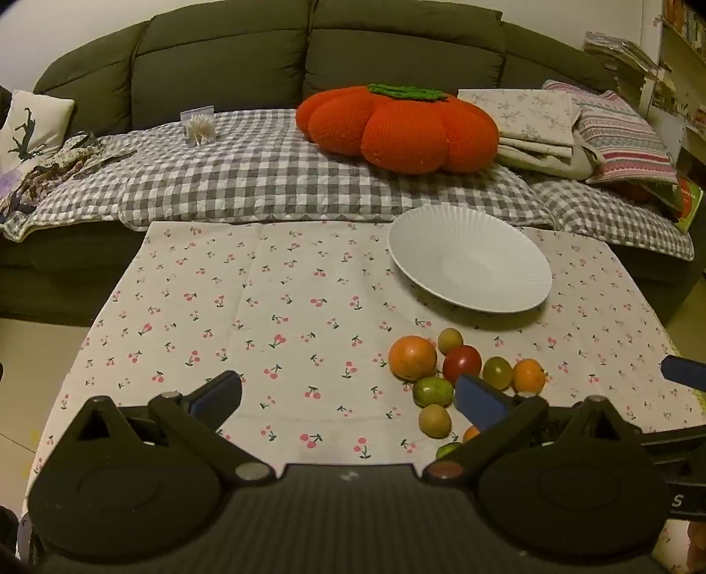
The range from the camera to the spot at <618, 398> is 10 in.
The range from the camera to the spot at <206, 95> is 30 in.
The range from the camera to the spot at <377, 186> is 19 in.
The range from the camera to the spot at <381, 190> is 19 in.
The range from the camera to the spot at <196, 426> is 3 in.
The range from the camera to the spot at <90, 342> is 12 in.
